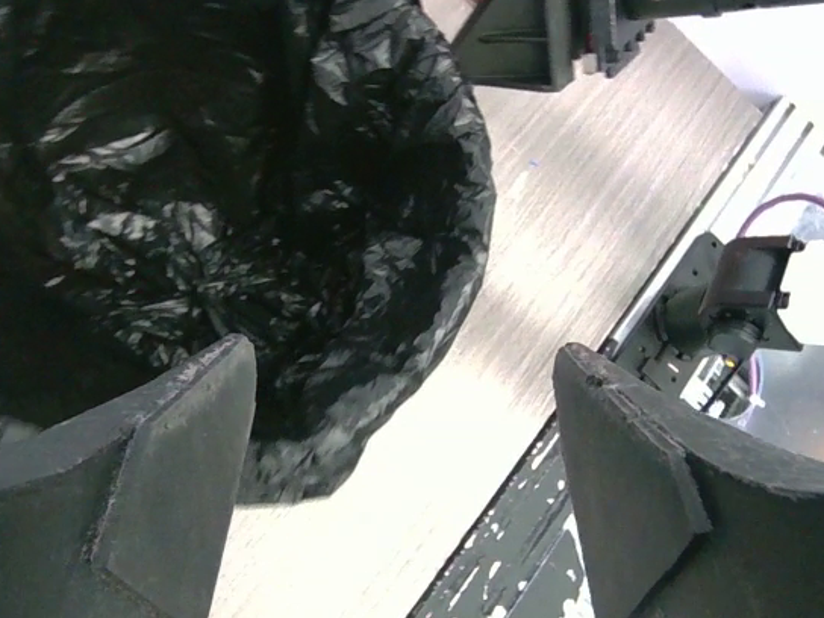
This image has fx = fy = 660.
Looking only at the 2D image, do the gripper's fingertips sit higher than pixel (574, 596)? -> yes
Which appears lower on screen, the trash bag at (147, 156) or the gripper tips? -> the gripper tips
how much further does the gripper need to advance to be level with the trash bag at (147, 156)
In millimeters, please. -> 235 mm
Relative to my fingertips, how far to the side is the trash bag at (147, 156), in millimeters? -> left: 163 mm
